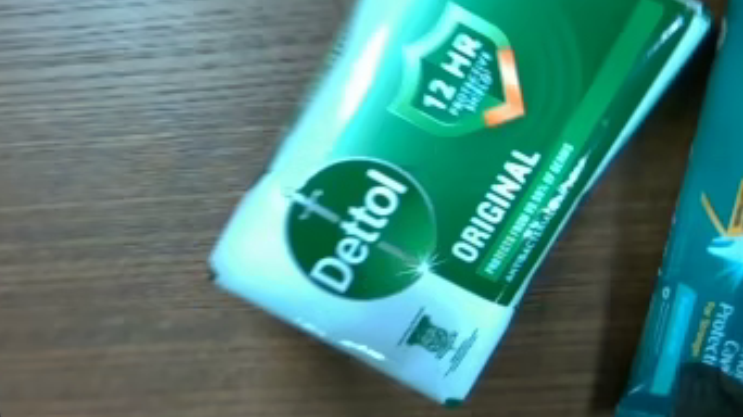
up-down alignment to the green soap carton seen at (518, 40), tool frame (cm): up by 3.5
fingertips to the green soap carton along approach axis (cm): 4.7
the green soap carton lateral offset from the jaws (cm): right by 3.3
